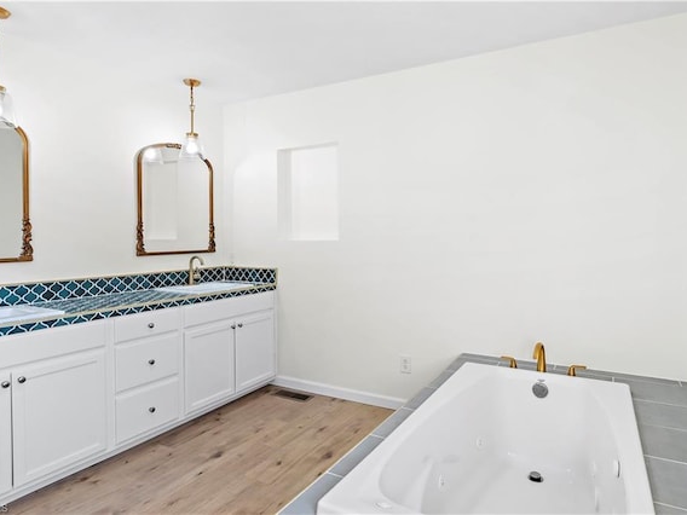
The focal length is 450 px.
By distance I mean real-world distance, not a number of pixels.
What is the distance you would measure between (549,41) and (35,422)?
10.9 ft

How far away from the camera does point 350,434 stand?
9.14 ft

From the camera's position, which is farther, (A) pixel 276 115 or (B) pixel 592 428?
(A) pixel 276 115

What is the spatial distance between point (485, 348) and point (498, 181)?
40.8 inches

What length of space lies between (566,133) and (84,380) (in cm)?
289

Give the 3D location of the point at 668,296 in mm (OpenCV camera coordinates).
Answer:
(1693, 205, 2369)

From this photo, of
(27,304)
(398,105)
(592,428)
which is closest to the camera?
(592,428)

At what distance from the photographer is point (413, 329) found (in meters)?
3.09

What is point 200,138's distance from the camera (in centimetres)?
368

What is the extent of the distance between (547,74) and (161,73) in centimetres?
245

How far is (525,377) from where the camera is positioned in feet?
7.75

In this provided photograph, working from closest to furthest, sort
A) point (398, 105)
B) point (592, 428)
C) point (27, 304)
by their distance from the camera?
point (592, 428)
point (27, 304)
point (398, 105)

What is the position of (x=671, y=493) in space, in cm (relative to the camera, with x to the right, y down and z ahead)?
(99, 71, 137)

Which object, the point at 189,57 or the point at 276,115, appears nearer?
the point at 189,57

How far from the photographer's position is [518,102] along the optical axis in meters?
2.70

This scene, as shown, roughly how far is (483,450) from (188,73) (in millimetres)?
2943

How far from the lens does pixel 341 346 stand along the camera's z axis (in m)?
3.38

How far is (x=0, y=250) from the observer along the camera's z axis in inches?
96.4

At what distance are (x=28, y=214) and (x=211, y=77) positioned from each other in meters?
1.47

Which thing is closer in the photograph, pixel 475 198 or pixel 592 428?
pixel 592 428

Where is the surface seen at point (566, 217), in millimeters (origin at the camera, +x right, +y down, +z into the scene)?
(1270, -230, 2586)

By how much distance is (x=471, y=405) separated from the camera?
222 centimetres

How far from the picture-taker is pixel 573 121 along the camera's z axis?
255 cm
